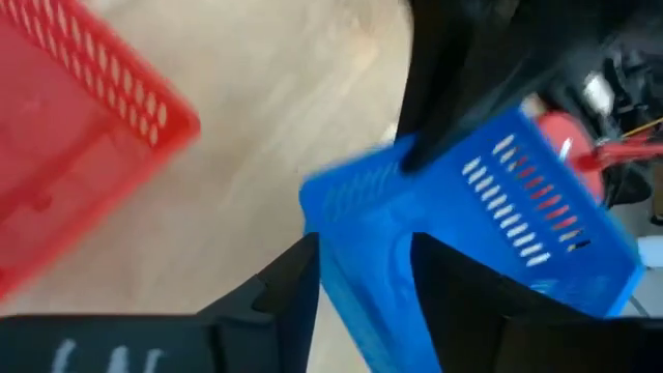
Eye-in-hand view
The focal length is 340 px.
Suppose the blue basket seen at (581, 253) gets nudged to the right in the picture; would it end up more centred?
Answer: no
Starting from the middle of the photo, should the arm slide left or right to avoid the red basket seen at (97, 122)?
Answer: right
